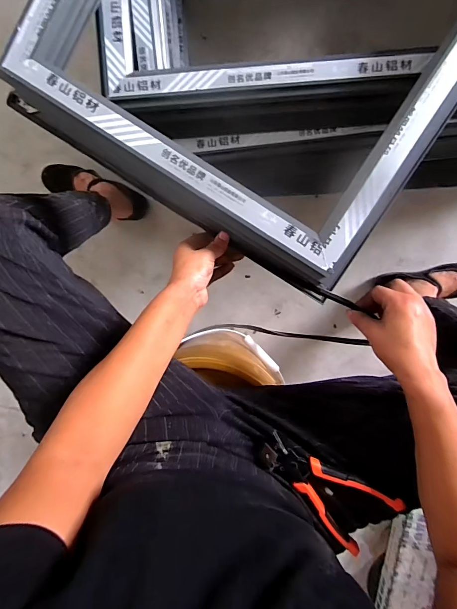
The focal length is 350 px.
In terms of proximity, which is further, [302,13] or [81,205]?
[302,13]

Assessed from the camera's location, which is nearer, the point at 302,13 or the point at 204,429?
the point at 204,429

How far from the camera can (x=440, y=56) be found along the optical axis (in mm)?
397

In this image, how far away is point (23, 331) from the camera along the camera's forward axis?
43.2cm

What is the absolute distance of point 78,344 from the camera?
17.73 inches

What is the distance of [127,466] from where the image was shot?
393 mm

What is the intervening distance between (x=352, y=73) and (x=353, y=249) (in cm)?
24.6

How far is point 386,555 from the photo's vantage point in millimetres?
928

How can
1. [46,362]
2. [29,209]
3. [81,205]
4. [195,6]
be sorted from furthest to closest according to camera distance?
[195,6] → [81,205] → [29,209] → [46,362]

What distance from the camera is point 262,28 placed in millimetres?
841

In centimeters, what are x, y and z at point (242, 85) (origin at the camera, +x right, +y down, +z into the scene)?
(1.9, -30.6, 48.7)

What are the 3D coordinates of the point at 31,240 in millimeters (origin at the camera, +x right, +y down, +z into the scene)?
(-269, -87, 476)

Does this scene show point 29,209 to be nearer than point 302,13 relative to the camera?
Yes

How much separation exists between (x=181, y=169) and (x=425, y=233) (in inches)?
27.78

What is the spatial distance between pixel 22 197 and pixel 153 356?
332 mm

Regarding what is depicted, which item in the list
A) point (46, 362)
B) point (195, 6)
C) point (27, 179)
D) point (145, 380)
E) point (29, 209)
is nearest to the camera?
point (145, 380)

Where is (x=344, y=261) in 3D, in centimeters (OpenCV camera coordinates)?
(14.6, -5.4, 43.9)

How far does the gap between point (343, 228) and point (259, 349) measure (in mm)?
399

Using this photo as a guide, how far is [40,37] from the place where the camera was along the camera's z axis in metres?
0.423

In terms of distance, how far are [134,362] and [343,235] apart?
288 millimetres

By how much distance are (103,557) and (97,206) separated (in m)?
0.606

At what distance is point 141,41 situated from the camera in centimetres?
56.0

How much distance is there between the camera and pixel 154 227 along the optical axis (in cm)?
92.1
